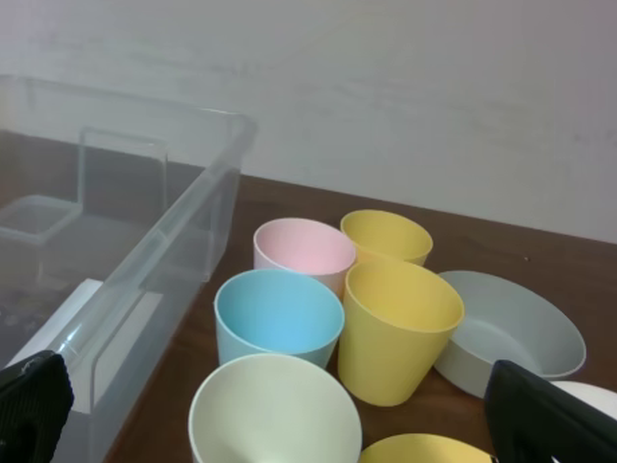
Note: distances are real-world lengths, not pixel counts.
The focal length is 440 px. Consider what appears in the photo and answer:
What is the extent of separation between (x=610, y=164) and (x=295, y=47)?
16.34 inches

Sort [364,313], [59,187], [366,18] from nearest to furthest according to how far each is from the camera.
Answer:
[364,313] < [59,187] < [366,18]

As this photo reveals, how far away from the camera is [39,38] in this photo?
0.555 meters

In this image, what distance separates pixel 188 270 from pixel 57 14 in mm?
451

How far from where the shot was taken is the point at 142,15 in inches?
20.82

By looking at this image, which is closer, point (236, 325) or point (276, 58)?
point (236, 325)

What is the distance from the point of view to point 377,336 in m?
0.272

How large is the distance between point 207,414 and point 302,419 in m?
0.052

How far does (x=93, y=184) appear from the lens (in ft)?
1.450

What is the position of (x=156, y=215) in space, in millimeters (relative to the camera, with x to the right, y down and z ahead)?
(-162, -17, 449)

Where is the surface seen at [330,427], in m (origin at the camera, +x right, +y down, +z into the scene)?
(0.011, 0.096, 0.215)

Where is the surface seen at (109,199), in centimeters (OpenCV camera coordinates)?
(-21.2, -3.4, 44.7)

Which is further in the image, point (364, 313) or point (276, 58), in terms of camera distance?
point (276, 58)

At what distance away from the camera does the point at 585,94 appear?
532 mm

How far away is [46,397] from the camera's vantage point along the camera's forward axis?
8.3cm

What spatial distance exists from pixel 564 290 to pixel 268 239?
345mm

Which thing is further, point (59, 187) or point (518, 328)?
point (59, 187)

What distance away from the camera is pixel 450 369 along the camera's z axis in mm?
334

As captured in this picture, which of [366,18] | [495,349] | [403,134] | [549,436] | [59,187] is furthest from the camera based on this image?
[403,134]

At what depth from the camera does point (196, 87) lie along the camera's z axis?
56.9 cm

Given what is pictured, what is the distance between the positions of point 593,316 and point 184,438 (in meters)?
0.414

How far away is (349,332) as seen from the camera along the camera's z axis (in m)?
0.288

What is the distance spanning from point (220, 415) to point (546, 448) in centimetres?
17.2
